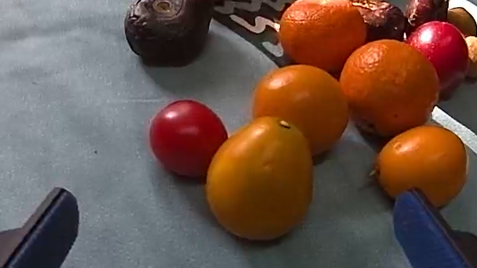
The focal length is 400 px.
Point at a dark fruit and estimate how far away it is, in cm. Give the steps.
Position in the image: (164, 25)
Endpoints: (124, 25), (209, 27)
Size in the image = sqrt((209 - 124)^2 + (27 - 25)^2) = 85 px
Actual size: about 4.2 cm
Distance = focal length * actual size / size in the image = 400 * 4.2 / 85 = 19.8 cm
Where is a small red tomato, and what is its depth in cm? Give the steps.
Position in the image: (186, 132)
Endpoints: (166, 168), (203, 104)
Size in the image = sqrt((203 - 166)^2 + (168 - 104)^2) = 74 px
Actual size: about 2.8 cm
Distance = focal length * actual size / size in the image = 400 * 2.8 / 74 = 15.1 cm
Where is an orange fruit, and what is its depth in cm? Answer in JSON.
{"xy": [389, 83], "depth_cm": 15.1}
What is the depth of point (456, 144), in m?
0.138
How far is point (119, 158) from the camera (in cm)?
15.5
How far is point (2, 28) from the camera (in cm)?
20.4
